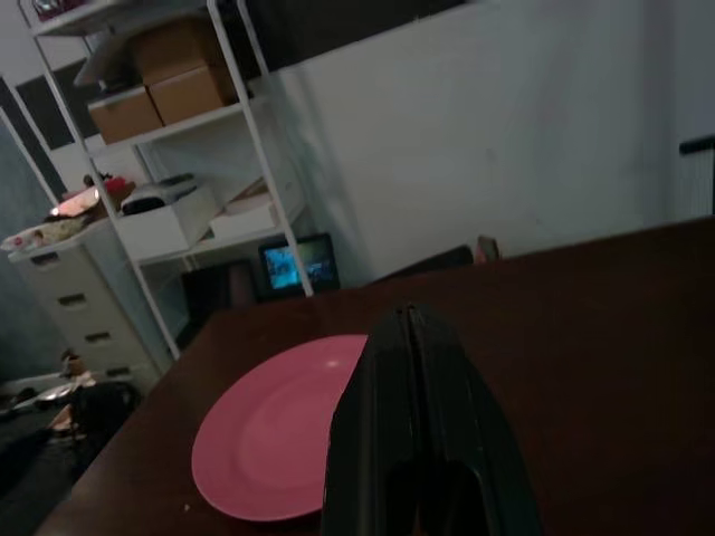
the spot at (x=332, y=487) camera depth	6.3 centimeters
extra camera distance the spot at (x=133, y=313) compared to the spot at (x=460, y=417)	119.0 centimeters
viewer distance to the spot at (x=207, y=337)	60.5 centimeters
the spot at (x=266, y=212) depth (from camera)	113.6 centimeters
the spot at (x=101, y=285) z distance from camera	119.6 centimeters
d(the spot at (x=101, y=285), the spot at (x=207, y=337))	76.4 centimeters
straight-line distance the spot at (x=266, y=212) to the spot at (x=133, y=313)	49.8 centimeters
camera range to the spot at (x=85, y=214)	125.8 centimeters
